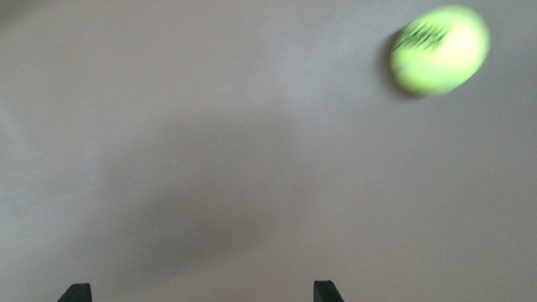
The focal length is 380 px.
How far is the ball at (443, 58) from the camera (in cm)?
32.3
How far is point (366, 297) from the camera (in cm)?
38.9
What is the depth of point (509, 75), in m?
0.351
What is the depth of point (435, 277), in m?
0.380
